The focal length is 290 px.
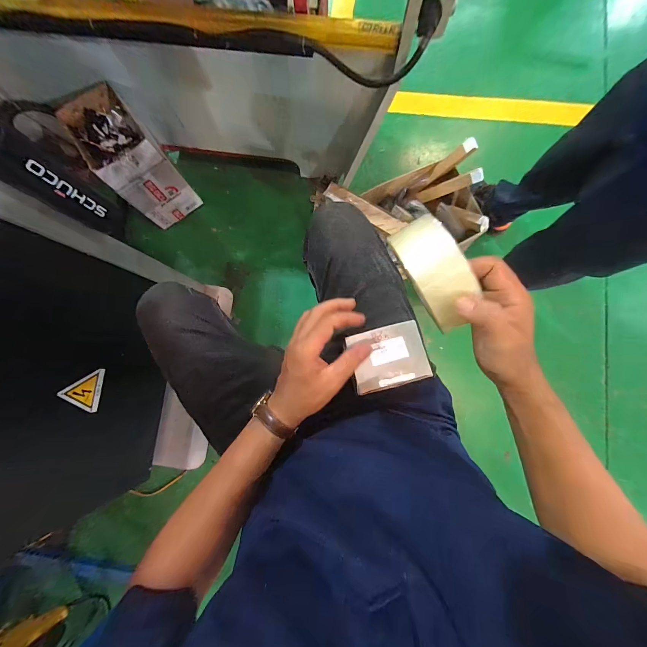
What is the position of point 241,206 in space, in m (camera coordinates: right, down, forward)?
(-0.363, -0.518, 1.295)

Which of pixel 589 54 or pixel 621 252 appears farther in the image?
pixel 589 54

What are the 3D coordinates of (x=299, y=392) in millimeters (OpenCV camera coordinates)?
(-28, 81, 342)

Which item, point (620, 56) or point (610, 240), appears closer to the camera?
point (610, 240)

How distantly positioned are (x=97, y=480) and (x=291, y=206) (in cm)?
120.4

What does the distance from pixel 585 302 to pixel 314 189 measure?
1.259 m

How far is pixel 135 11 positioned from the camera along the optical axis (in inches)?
28.49

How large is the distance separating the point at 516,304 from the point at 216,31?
96.0 centimetres

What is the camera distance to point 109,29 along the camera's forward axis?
2.565 feet

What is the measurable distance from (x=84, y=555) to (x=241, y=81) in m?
1.998

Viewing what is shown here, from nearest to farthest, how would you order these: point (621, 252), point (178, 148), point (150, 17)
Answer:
1. point (621, 252)
2. point (150, 17)
3. point (178, 148)

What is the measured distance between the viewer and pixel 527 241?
79.6cm

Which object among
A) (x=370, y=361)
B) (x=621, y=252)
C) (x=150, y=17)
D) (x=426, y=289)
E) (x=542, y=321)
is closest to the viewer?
(x=426, y=289)

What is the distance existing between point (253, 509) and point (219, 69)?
1.217 meters

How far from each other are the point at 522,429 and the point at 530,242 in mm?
675

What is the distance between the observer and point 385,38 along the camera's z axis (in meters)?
0.707

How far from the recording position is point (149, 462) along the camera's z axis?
95.4 cm

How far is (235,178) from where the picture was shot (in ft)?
4.162

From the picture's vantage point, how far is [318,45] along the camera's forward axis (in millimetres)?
726

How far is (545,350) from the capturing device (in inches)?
53.29

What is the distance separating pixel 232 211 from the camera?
1290 mm

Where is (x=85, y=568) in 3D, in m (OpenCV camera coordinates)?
(-1.042, 1.074, 1.279)

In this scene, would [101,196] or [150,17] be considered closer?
[150,17]
